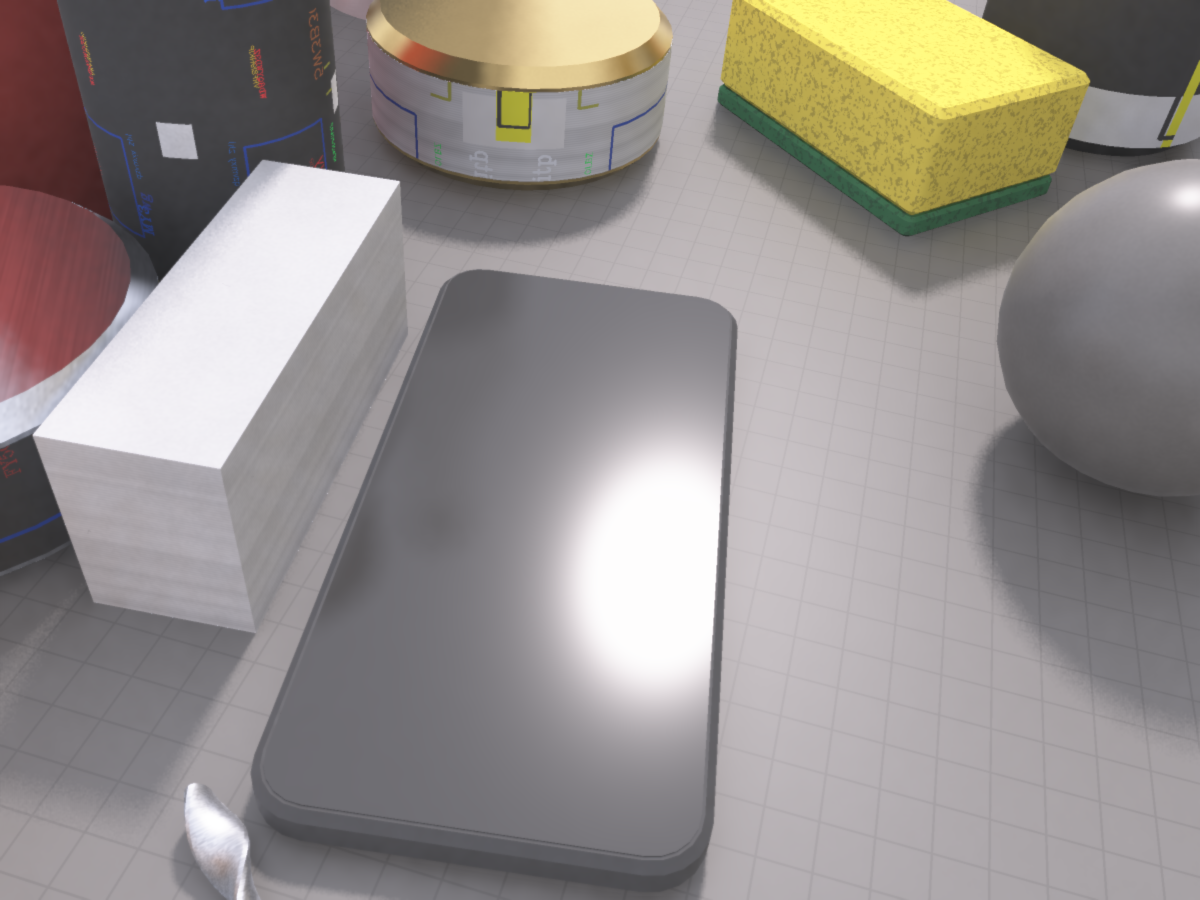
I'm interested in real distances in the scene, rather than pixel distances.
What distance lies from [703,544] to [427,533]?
0.162 feet

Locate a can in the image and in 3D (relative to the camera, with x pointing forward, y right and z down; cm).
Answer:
[519,86], at (28.0, -2.0, -9.1)

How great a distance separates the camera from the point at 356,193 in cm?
22.2

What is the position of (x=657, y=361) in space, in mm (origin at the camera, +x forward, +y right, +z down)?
(239, 12, -19)

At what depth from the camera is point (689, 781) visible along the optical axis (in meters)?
0.166

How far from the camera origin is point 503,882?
6.33 inches

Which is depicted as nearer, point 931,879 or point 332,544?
point 931,879

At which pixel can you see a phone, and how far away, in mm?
(526, 597), 189 mm

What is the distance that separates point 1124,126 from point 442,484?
24.6 cm

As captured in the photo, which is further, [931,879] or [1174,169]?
[1174,169]

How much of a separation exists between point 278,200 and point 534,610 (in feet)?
0.318

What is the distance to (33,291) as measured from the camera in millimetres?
197

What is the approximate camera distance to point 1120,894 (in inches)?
6.56

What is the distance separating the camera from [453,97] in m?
0.284

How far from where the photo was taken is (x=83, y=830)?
0.162 m

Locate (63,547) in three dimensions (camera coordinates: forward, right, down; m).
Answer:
(0.195, -0.094, 0.017)

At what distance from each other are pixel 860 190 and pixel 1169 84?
0.101 meters

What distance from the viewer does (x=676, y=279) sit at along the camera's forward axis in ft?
0.911

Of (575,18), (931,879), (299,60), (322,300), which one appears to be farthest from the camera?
(575,18)
